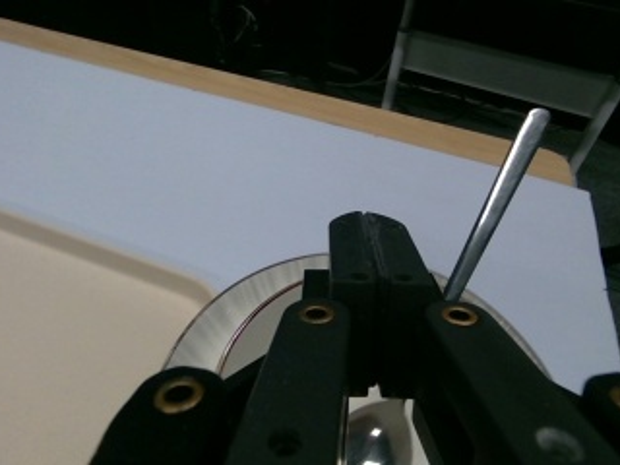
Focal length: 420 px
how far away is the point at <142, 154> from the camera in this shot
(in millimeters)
410
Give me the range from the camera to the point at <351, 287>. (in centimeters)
8.0
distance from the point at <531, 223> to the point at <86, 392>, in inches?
13.1
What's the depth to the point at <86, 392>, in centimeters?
22.4
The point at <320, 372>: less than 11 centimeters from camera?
yes
